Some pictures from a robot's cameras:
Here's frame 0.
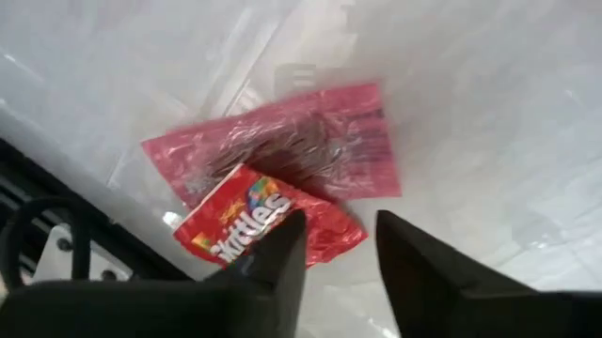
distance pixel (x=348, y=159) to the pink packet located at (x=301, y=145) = 0.8 in
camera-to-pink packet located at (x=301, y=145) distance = 5.2 in
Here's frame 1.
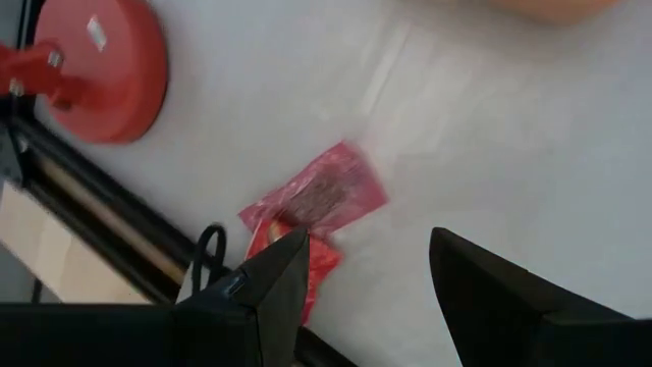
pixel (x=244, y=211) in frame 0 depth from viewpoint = 5.6 in
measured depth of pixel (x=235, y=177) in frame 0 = 5.5 in
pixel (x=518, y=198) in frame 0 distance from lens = 5.0 in
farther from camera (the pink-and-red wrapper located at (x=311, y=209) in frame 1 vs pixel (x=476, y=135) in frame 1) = the pink-and-red wrapper located at (x=311, y=209) in frame 1
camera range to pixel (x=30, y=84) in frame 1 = 10.1 in
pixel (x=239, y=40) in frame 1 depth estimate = 10.2 in
